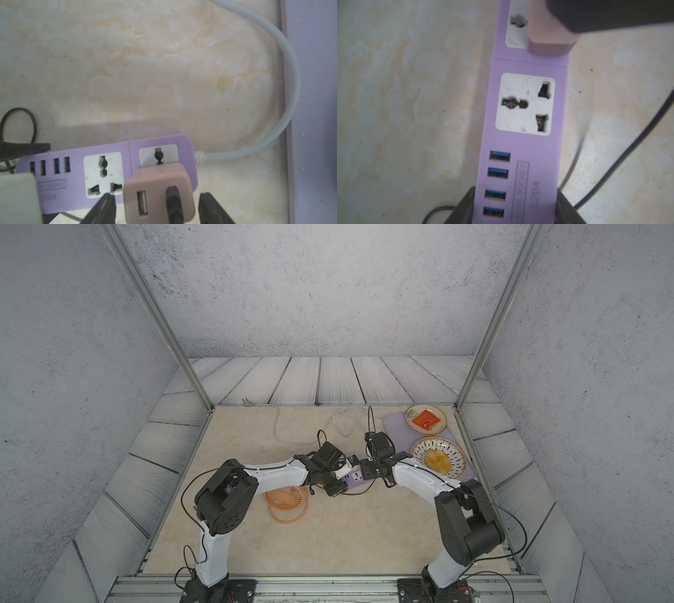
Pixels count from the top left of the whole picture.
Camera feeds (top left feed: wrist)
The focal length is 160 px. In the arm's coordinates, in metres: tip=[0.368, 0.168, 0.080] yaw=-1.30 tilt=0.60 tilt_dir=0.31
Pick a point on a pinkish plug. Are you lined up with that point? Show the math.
Pinkish plug: pixel (157, 178)
Where the gripper would land if lowered straight down: (158, 190)
Gap right in the picture ≈ 0.000 m
Gap up in the picture ≈ 0.006 m
Picture right, in the arm's axes = (cos(yaw), sin(yaw)) = (cos(-1.30), sin(-1.30)) = (0.267, -0.964)
Picture up, in the arm's axes = (-sin(yaw), cos(yaw)) = (0.964, 0.267)
Move = gap right × picture right + gap up × picture up = 0.000 × (0.267, -0.964) + 0.006 × (0.964, 0.267) = (0.006, 0.002) m
Goal = tip + move = (0.368, 0.168) + (0.006, 0.002) = (0.374, 0.170) m
Distance to move = √(0.006² + 0.002²) = 0.006 m
Lined up (within 0.02 m)? 0.006 < 0.02, so yes
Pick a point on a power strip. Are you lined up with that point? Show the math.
Power strip: pixel (128, 158)
Where the gripper would land if lowered straight down: (158, 190)
Gap right in the picture ≈ -0.025 m
Gap up in the picture ≈ 0.011 m
Picture right, in the arm's axes = (cos(yaw), sin(yaw)) = (cos(-1.30), sin(-1.30)) = (0.267, -0.964)
Picture up, in the arm's axes = (-sin(yaw), cos(yaw)) = (0.964, 0.267)
Move = gap right × picture right + gap up × picture up = -0.025 × (0.267, -0.964) + 0.011 × (0.964, 0.267) = (0.004, 0.027) m
Goal = tip + move = (0.368, 0.168) + (0.004, 0.027) = (0.372, 0.195) m
Distance to move = √(0.004² + 0.027²) = 0.027 m
Lined up (within 0.02 m)? 0.027 ≥ 0.02, so no
